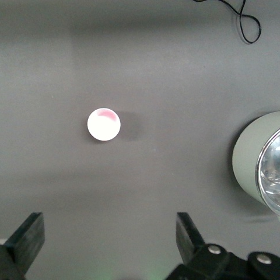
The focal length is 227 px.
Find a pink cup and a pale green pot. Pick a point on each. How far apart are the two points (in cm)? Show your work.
Pink cup: at (104, 124), depth ≈ 59.3 cm
Pale green pot: at (270, 175), depth ≈ 60.0 cm
Offset in the image plane ≈ 46.7 cm
Depth offset = 60.0 − 59.3 = 0.7 cm
Distance = √(offset in the image plane² + depth offset²) = √(46.7² + 0.7²) = 46.7 cm
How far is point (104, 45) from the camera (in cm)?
57.4
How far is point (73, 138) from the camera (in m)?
0.617
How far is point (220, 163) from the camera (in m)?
0.624
